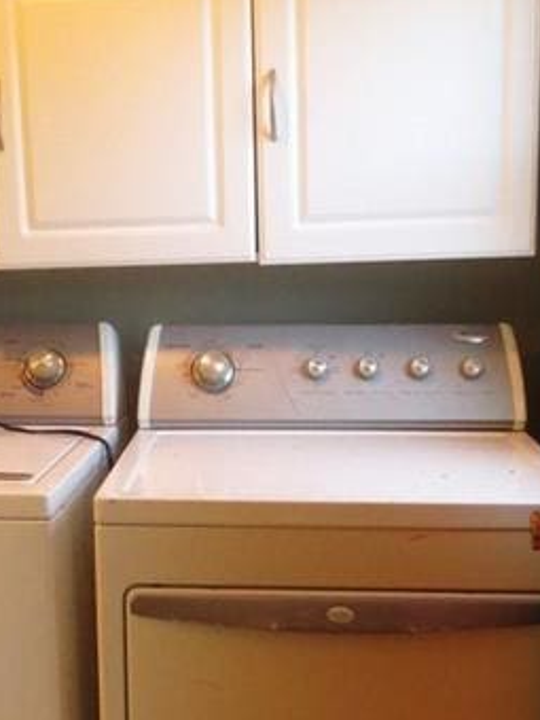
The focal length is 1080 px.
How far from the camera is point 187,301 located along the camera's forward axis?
233 centimetres

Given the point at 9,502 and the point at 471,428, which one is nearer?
the point at 9,502

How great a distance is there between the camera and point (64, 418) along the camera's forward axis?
6.89 ft

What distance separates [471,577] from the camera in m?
1.54

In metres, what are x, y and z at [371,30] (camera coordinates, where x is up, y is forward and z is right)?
(0.57, 1.99, 0.17)

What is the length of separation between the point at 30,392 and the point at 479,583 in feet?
3.27

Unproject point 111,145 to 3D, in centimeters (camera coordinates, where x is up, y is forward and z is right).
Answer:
(39, 202, -30)

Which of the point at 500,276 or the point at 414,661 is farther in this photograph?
the point at 500,276

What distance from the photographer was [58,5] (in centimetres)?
200

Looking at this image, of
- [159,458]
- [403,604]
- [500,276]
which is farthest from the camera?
[500,276]

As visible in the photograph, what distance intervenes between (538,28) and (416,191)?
33 centimetres

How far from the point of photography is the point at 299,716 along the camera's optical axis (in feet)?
5.11

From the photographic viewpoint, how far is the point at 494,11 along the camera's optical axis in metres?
1.98

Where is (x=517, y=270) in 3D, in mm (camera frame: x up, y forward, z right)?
(177, 2313, 502)

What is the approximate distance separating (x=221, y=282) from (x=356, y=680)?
40.2 inches

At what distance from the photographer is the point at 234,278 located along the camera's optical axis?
232cm

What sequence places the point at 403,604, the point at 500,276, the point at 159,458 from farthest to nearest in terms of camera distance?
the point at 500,276, the point at 159,458, the point at 403,604

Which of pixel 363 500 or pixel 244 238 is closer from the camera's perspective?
pixel 363 500

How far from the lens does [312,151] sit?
2.02 meters

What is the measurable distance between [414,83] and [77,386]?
832mm

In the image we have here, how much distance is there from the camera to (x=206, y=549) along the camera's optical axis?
1.54m

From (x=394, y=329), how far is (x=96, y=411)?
0.61m

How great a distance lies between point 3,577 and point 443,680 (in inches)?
26.2
